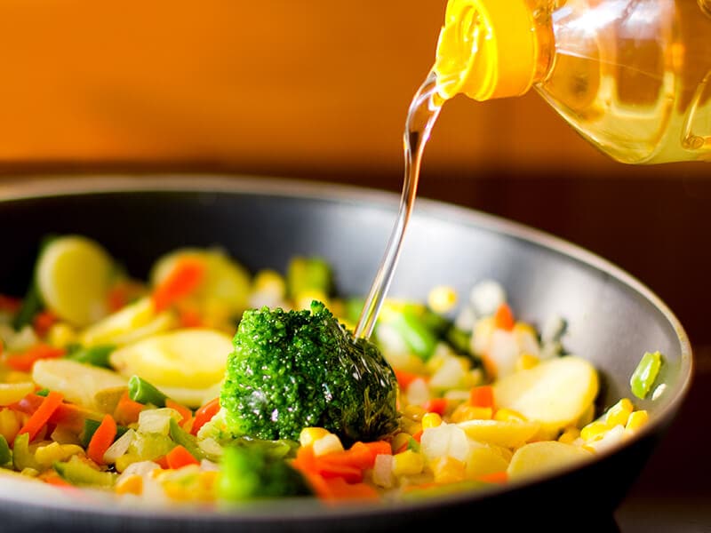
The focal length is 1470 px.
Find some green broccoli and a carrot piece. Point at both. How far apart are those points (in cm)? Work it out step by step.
Green broccoli: pixel (306, 378), depth ~ 40.1 cm
Carrot piece: pixel (33, 356), depth ~ 46.9 cm
Gap in the image plane ~ 9.0 cm
Depth gap = 46.9 - 40.1 = 6.8 cm
Distance = sqrt(gap in the image plane**2 + depth gap**2) = sqrt(9.0**2 + 6.8**2) = 11.3 cm
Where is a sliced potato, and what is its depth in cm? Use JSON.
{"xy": [177, 359], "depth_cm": 46.3}
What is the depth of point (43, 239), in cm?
52.7
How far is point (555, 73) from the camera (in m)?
0.416
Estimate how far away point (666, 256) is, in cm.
58.8
